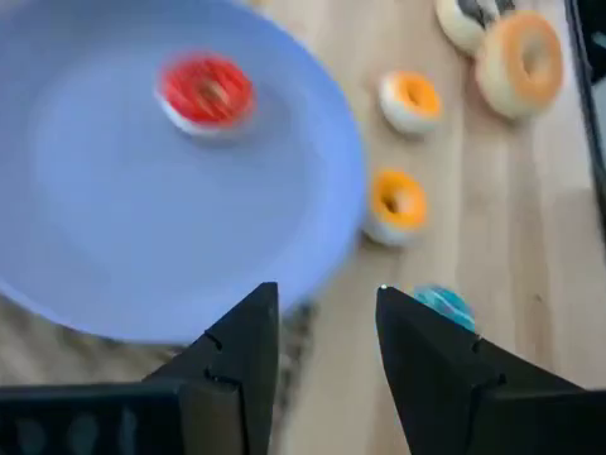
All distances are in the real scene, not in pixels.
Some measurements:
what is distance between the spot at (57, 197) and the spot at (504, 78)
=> approx. 31.7 centimeters
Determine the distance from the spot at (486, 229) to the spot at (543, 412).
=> approx. 26.4 centimeters
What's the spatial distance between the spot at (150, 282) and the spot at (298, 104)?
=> approx. 13.7 centimeters
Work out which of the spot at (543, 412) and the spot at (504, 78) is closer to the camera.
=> the spot at (543, 412)
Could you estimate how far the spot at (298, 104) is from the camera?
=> approx. 25.0 centimeters
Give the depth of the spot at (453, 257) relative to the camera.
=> approx. 27.0 centimeters
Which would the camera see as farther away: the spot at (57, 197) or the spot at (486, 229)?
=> the spot at (486, 229)
